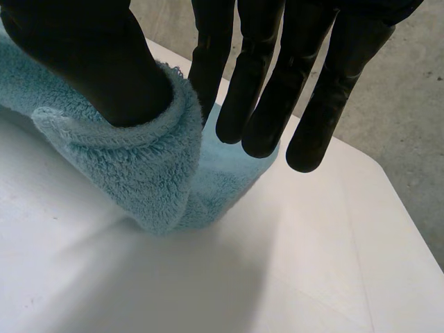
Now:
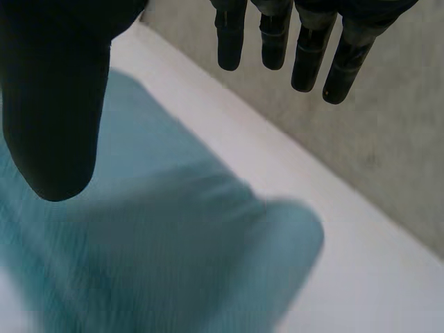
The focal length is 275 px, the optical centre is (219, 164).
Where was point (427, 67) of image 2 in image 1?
out of view
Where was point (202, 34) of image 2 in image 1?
out of view
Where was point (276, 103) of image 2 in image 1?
[145, 17]
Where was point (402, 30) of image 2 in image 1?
out of view
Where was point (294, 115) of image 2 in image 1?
[163, 24]
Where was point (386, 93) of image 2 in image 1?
out of view
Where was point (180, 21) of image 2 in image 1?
out of view
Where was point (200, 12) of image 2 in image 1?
out of view
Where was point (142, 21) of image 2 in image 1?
out of view
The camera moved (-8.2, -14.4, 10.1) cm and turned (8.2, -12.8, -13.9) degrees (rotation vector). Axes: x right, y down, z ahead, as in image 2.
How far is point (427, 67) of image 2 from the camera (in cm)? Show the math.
In image 1: out of view, so can't triangulate
Estimated depth ≈ 49.7 cm
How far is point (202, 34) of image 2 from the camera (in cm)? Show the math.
In image 1: out of view, so can't triangulate
Estimated depth ≈ 75.5 cm
